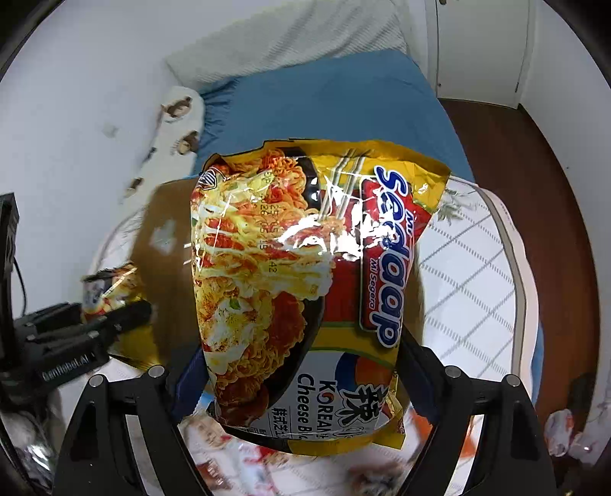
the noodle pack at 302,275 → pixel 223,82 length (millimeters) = 1688
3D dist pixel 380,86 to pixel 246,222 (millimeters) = 1136
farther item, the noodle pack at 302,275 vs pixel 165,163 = pixel 165,163
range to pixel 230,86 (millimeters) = 1136
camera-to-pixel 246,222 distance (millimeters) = 79
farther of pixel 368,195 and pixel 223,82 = pixel 223,82
